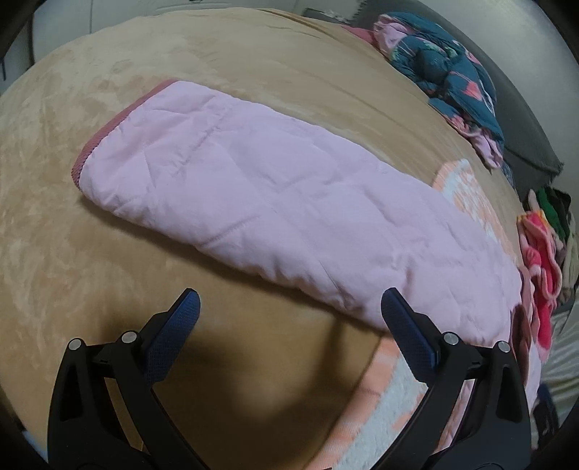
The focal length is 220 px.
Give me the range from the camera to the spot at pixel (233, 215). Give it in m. Roughly 0.116 metres.
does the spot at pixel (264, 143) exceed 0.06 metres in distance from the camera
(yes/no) Yes.
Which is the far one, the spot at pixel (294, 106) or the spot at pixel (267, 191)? The spot at pixel (294, 106).
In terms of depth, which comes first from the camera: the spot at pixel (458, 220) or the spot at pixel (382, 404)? The spot at pixel (382, 404).
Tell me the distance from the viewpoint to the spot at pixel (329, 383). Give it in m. Roughly 0.114 metres.
